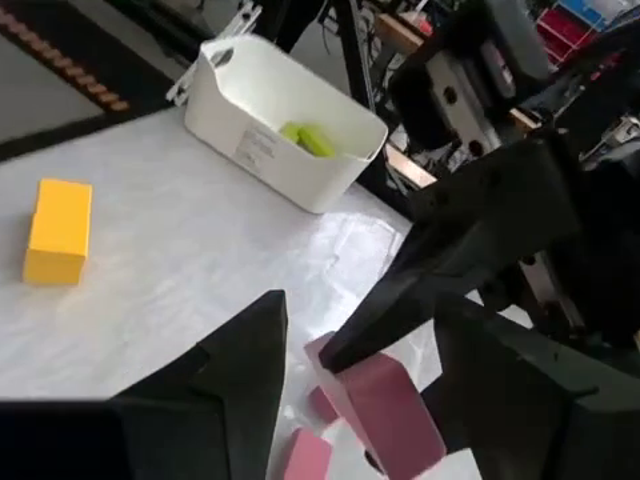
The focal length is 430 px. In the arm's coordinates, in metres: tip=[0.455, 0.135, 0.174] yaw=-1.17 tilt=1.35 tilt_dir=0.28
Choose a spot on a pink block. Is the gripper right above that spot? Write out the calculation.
Pink block: pixel (390, 403)
Spot straight below the gripper: (333, 341)
Gap right in the image ≈ 0.014 m
Gap up in the image ≈ -0.015 m
Image right, in the arm's axes = (cos(yaw), sin(yaw)) = (cos(-1.17), sin(-1.17)) = (0.390, -0.921)
Image up, in the arm's axes = (-sin(yaw), cos(yaw)) = (0.921, 0.390)
Move = gap right · image right + gap up · image up = 0.014 · (0.390, -0.921) + (-0.015) · (0.921, 0.390) = (-0.008, -0.019) m
New position = tip + move = (0.455, 0.135) + (-0.008, -0.019) = (0.447, 0.116) m
Length of the move = √((-0.008)² + (-0.019)²) = 0.021 m
Lined up (within 0.02 m)? 0.021 ≥ 0.02, so no
